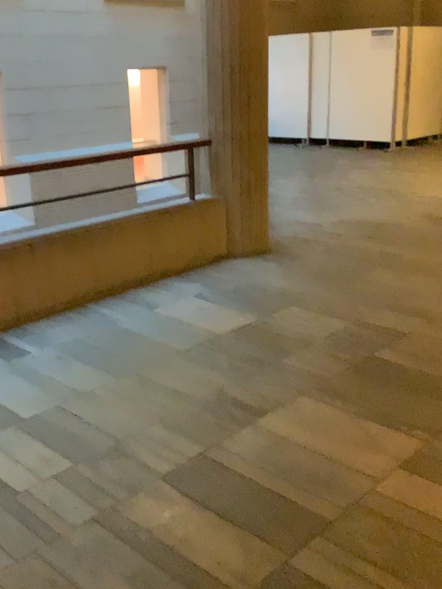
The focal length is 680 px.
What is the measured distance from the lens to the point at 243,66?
487 centimetres

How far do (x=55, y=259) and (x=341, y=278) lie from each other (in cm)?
195

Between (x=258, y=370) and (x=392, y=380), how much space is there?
0.63 meters

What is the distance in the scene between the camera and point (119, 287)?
4.56 meters

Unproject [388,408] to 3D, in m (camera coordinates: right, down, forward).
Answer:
(0.73, 0.49, 3.00)

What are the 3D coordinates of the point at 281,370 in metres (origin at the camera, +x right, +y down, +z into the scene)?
(0.29, 0.37, 3.37)

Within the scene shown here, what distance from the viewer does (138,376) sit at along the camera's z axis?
10.9 feet

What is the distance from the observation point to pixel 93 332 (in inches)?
152

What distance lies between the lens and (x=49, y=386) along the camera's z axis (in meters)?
3.25

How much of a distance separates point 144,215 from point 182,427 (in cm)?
221

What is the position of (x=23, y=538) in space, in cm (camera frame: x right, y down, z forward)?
(-64, 79, 220)

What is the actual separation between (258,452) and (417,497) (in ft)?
1.96

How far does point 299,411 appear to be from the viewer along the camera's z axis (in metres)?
2.98

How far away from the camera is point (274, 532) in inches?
87.9

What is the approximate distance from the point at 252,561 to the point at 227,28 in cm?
391

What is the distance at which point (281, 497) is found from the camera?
7.87 feet

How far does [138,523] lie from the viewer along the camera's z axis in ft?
7.48
